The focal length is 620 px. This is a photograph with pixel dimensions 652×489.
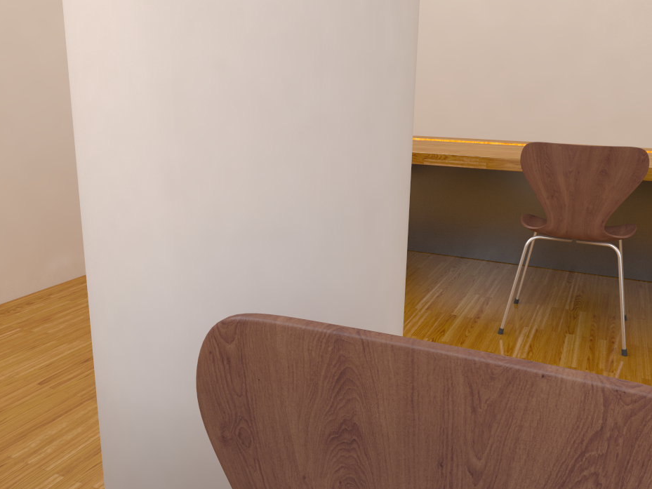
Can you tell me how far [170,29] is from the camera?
1.94 feet

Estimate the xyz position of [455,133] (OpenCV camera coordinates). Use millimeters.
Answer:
(1017, -873, 4894)

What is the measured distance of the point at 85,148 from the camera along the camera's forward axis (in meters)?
0.69

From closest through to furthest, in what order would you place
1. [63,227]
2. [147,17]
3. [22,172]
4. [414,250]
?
[147,17] → [22,172] → [63,227] → [414,250]

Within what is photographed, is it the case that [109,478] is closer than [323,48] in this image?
No

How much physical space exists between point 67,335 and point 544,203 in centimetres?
170

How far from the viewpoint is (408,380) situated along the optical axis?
45cm

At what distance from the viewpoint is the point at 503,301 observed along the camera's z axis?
258 centimetres

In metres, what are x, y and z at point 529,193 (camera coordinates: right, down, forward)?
(0.99, -0.25, 3.01)

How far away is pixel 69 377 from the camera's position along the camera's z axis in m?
1.87

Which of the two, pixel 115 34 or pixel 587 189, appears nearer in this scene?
pixel 115 34

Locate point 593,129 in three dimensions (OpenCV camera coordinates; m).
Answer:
(1.93, -0.83, 4.47)

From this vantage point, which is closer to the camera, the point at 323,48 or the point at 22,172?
the point at 323,48

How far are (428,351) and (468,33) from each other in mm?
4666

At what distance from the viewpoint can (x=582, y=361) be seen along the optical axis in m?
2.03

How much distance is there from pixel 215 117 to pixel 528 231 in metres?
2.68

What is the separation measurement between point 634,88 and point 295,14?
438cm

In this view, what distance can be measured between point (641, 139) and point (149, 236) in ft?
14.7

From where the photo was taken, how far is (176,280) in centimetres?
66

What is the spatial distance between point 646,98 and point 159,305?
4.46m

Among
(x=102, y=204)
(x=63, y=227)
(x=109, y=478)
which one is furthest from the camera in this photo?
(x=63, y=227)

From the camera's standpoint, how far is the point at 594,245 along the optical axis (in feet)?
9.64

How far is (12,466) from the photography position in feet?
4.72
